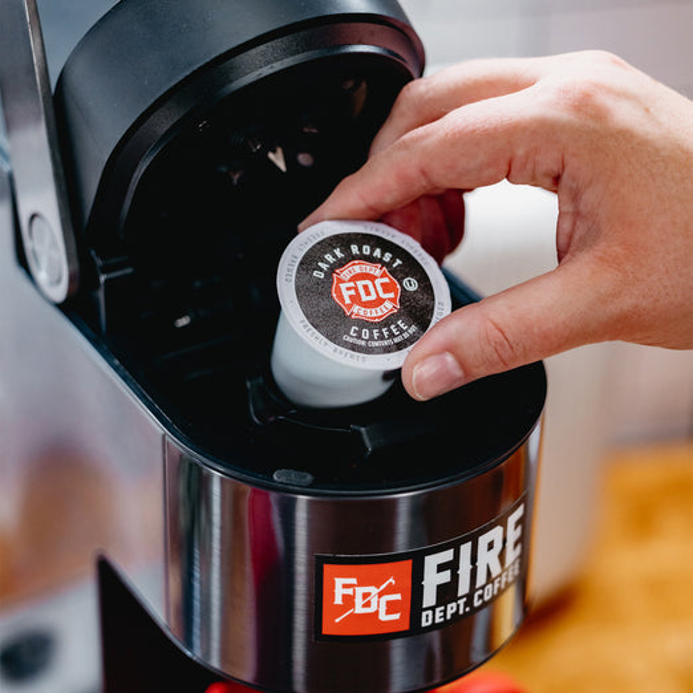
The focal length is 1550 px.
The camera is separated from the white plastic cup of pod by 0.423 m.
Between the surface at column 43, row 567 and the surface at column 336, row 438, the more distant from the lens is the surface at column 43, row 567.
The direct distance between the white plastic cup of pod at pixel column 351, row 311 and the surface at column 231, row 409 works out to 0.045 m.
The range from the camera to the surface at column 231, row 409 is 0.434 m.
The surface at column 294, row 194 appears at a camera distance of 0.476 m.
